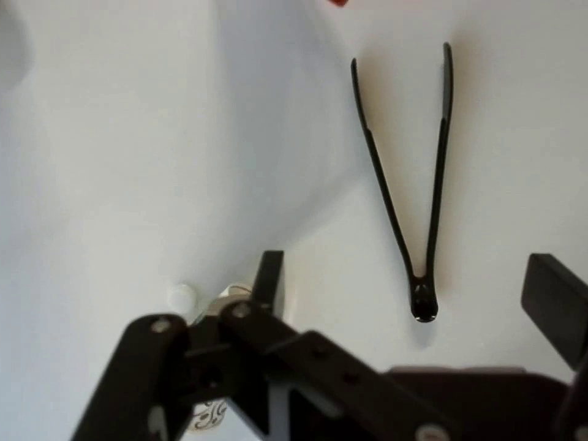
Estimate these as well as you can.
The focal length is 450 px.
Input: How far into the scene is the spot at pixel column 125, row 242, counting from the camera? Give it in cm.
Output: 43.0 cm.
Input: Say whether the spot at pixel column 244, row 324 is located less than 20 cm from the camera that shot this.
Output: Yes.
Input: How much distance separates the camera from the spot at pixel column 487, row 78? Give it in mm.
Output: 337 mm.
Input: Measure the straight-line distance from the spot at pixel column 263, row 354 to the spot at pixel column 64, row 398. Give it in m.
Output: 0.506 m.
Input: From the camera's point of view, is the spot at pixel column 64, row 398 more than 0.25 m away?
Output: Yes.
